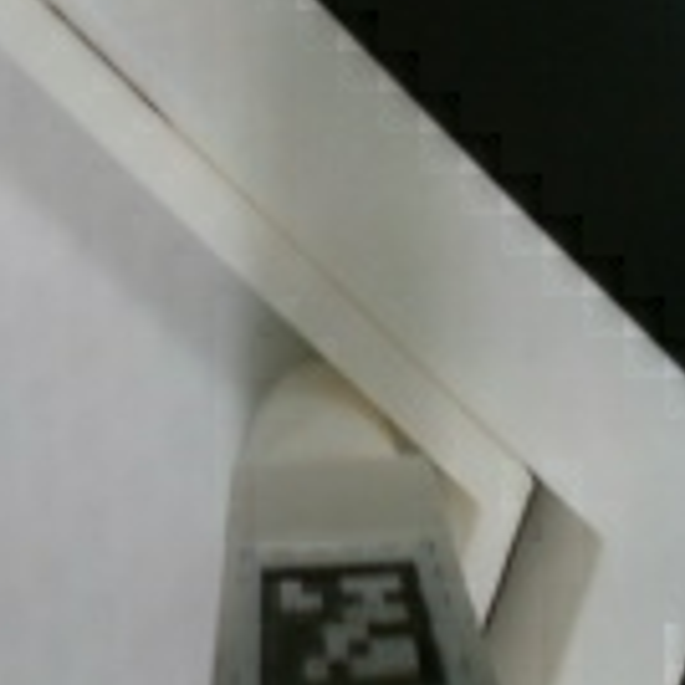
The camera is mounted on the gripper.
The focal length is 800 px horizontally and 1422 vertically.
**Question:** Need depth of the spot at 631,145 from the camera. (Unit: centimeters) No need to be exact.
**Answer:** 16 cm

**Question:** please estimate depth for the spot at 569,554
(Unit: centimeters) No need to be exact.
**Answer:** 14 cm

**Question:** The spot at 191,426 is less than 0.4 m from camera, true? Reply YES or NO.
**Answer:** YES

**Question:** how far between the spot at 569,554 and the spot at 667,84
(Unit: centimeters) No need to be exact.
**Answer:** 6 cm

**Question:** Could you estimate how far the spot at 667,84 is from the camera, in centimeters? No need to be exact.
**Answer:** 16 cm

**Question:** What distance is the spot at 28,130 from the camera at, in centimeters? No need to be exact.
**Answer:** 15 cm

